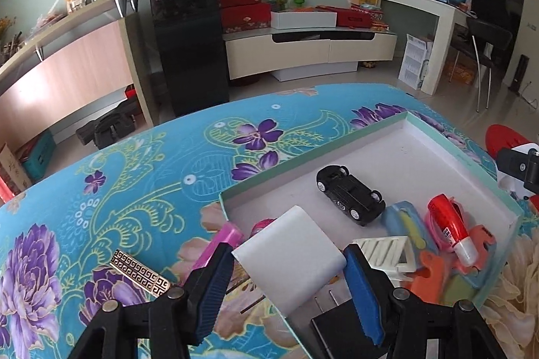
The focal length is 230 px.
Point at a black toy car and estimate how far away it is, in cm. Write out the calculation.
Position in the image: (348, 193)
Endpoints: (337, 208), (359, 180)
Size in pixels = sqrt((359 - 337)^2 + (208 - 180)^2) = 36 px
Real size ≈ 3.6 cm
Depth = focal length * real size / size in pixels = 230 * 3.6 / 36 = 23.0 cm
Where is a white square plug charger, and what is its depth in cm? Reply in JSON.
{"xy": [288, 262], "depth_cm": 10.4}
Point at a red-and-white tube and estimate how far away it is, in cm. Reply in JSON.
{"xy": [450, 226], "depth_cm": 17.4}
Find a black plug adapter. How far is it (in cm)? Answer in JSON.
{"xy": [352, 340], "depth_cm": 13.0}
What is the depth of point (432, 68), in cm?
129.6
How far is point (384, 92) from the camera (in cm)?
41.2
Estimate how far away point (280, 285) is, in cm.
9.9
